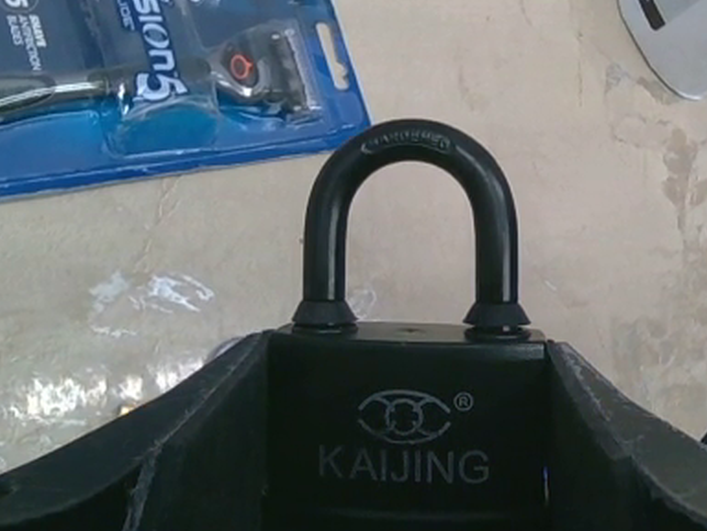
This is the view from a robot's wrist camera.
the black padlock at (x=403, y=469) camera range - 12.6 cm
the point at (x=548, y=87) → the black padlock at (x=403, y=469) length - 33.9 cm
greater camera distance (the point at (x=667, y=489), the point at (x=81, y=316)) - The point at (x=81, y=316)
